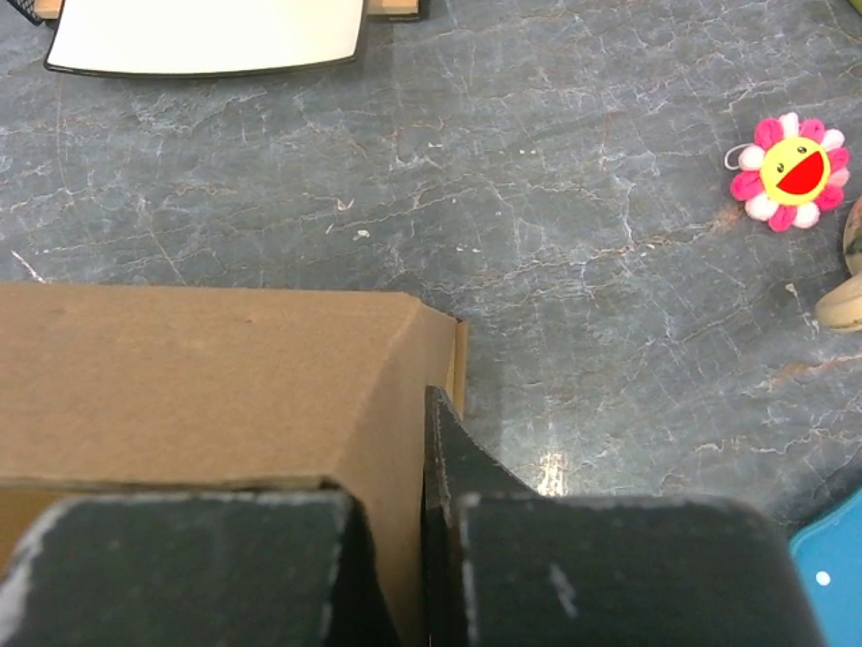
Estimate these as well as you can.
Input: Please report the distance between the lens and the flower-shaped toy.
[a] 0.44 m
[b] 0.31 m
[c] 0.64 m
Output: [b]
Input: To grasp the flower-shaped toy, what opening width is needed?
[a] 0.14 m
[b] 0.62 m
[c] 0.30 m
[d] 0.07 m
Output: [d]
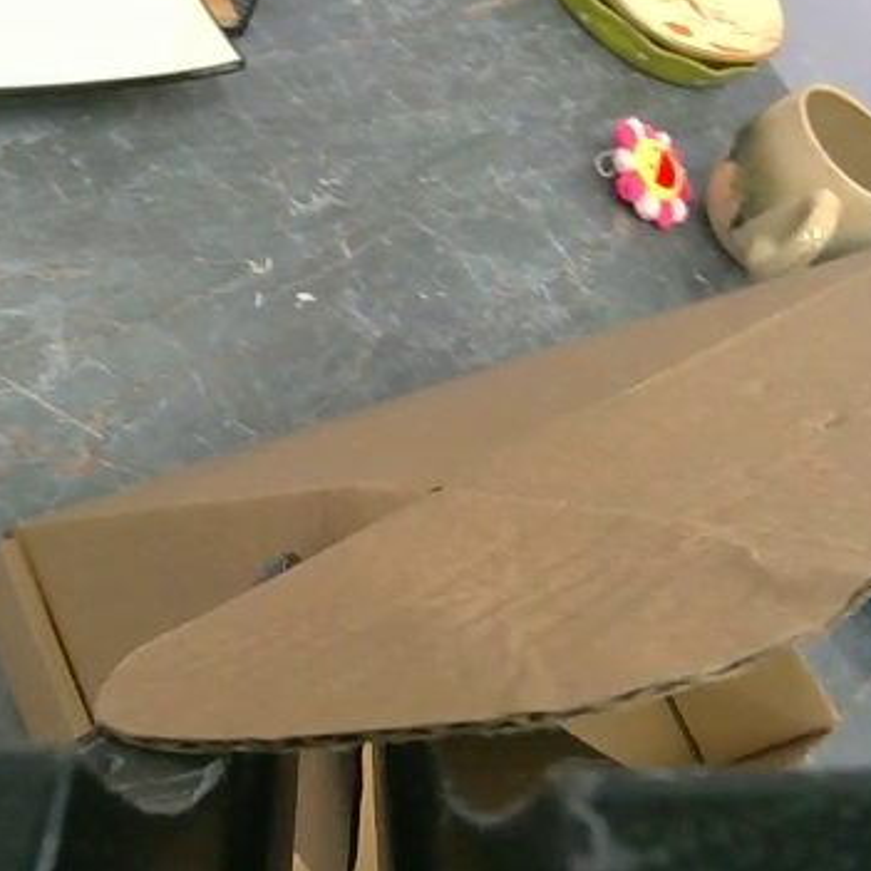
Input: Please report the distance between the lens and the box @ (x=594, y=537).
[a] 0.10 m
[b] 0.88 m
[c] 0.43 m
[d] 0.21 m
Output: [a]
